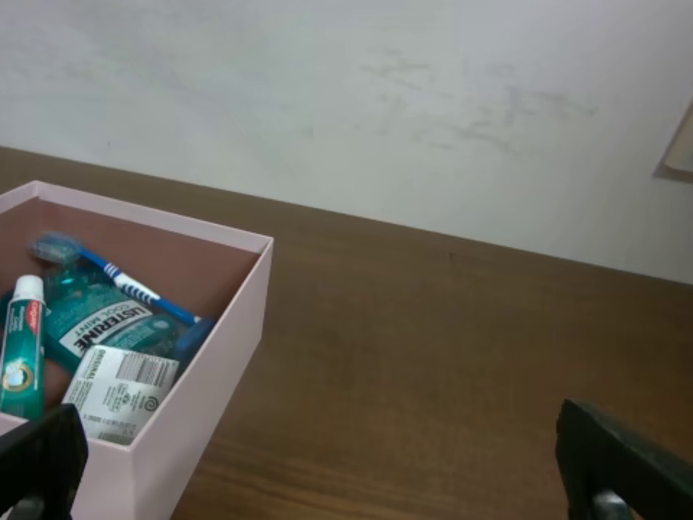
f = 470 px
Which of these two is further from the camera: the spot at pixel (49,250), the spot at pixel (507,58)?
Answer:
spot at pixel (507,58)
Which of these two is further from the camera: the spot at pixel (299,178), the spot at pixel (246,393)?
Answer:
spot at pixel (299,178)
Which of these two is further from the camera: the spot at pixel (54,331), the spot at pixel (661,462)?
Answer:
spot at pixel (54,331)
